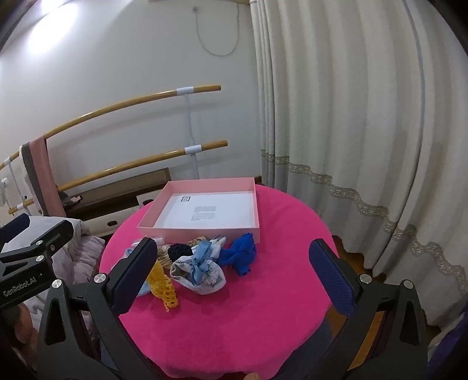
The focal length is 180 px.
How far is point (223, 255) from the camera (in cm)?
33.5
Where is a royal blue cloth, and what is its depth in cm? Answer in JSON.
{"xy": [241, 255], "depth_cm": 33.3}
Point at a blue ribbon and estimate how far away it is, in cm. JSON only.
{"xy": [202, 253], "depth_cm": 30.5}
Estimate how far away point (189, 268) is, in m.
0.292
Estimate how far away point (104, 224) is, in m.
1.320
